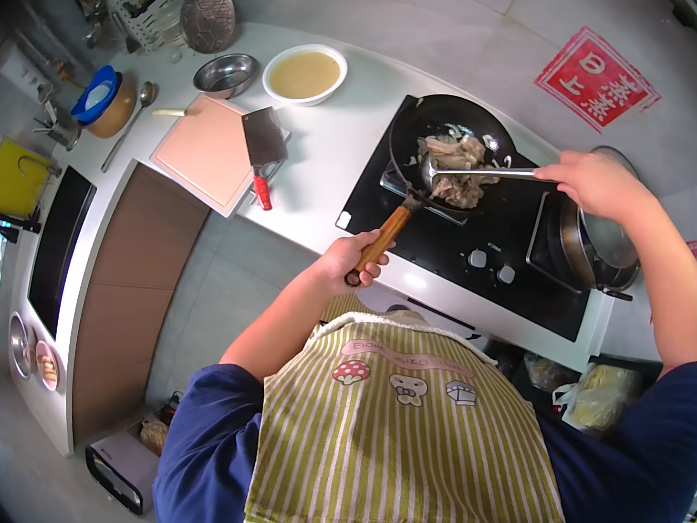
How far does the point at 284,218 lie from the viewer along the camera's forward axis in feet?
2.28

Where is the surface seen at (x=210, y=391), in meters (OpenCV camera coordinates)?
(-0.175, 0.161, 0.310)

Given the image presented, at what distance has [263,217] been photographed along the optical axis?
0.70m

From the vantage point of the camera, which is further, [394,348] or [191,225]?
[191,225]

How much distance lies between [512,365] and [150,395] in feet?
6.50

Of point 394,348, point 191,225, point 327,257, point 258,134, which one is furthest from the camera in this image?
point 191,225

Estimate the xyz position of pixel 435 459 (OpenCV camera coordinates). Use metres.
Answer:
(0.064, 0.156, 0.183)

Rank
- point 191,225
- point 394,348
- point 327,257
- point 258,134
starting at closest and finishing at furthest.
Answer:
point 394,348 → point 327,257 → point 258,134 → point 191,225

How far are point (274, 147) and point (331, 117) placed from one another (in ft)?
0.60

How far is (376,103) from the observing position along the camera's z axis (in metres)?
0.73

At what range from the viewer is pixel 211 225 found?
1483mm

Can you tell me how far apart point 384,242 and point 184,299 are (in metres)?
1.38

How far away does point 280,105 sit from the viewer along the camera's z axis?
2.317 feet

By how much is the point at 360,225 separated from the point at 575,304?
66.3 centimetres

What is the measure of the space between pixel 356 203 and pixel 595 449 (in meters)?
0.67

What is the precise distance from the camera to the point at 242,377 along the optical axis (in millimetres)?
342

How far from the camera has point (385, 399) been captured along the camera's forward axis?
0.813 ft

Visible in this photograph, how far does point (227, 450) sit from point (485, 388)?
26.8 cm

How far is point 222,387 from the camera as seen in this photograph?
1.052 feet

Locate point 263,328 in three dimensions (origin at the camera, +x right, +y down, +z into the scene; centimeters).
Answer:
(-12.3, 9.6, 40.3)

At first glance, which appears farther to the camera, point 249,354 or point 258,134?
point 258,134

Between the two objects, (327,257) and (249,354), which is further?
(327,257)

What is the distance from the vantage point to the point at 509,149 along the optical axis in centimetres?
58.0
